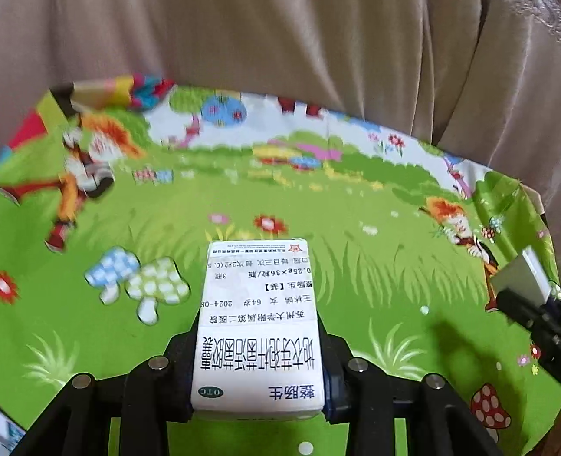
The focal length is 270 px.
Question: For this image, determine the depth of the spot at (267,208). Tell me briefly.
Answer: Its depth is about 32.7 centimetres.

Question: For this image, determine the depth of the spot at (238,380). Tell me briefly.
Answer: Its depth is about 7.3 centimetres.

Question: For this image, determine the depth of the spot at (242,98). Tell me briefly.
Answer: Its depth is about 54.3 centimetres.

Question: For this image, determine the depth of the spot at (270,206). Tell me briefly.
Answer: Its depth is about 32.9 centimetres.

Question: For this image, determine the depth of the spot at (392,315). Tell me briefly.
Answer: Its depth is about 22.7 centimetres.

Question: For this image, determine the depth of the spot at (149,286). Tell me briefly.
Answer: Its depth is about 20.5 centimetres.

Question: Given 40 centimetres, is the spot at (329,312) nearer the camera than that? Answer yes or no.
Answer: yes

